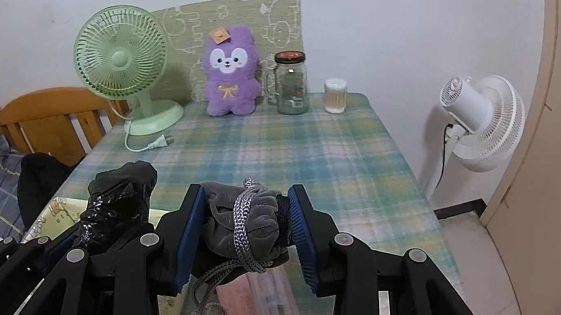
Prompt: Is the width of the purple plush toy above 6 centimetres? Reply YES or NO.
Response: YES

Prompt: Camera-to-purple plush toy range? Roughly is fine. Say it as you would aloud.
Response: Fifty-nine centimetres

